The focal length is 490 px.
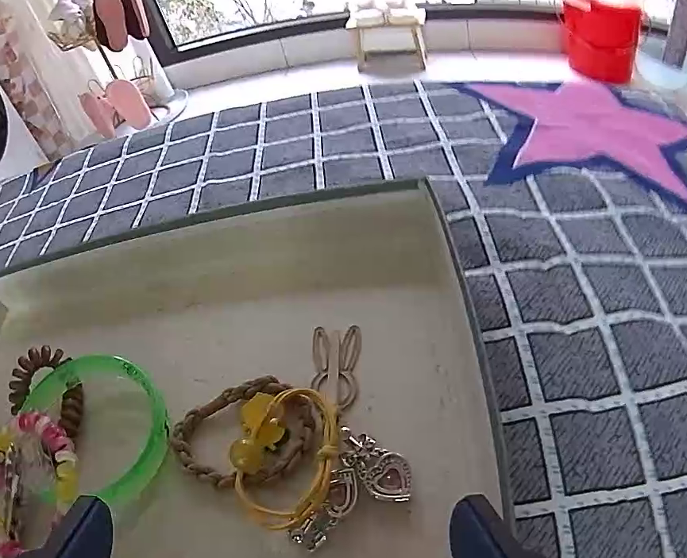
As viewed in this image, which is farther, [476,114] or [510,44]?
[510,44]

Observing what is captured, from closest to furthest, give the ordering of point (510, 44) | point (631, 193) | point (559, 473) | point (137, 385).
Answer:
point (559, 473)
point (137, 385)
point (631, 193)
point (510, 44)

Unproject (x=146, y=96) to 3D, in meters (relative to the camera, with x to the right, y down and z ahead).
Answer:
(-0.750, -0.766, 1.759)

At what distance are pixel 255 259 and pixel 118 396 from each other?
3.89 inches

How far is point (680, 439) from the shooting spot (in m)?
0.16

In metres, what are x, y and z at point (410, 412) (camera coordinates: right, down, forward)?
(0.027, 0.052, 0.189)

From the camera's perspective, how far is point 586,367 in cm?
19.0

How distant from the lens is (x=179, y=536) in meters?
0.16

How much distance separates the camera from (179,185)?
0.34 m

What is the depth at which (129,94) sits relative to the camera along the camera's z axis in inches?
62.98

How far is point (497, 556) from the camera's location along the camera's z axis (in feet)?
0.26

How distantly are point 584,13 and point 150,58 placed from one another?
1.63m

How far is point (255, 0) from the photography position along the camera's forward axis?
1744 millimetres

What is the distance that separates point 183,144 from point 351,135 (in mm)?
142

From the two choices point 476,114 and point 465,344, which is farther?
point 476,114

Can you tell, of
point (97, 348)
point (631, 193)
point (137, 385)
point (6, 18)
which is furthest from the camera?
point (6, 18)

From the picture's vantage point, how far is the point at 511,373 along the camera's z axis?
194mm

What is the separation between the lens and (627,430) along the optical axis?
167 mm

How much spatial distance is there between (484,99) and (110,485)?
0.36m

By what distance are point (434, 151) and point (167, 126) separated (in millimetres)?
240

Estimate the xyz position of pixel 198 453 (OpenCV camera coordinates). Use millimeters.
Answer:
(-59, 71, 184)

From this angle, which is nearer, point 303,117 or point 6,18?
point 303,117

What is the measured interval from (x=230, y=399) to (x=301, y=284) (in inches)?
2.86
